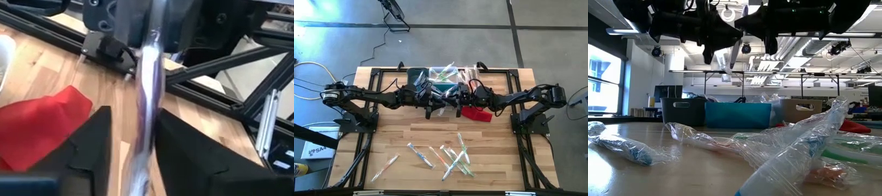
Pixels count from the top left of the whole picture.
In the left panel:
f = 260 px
Find the left/right offset of the wrapper at 147,84 relative to the tips of the gripper.
Answer:
0.3 cm to the right
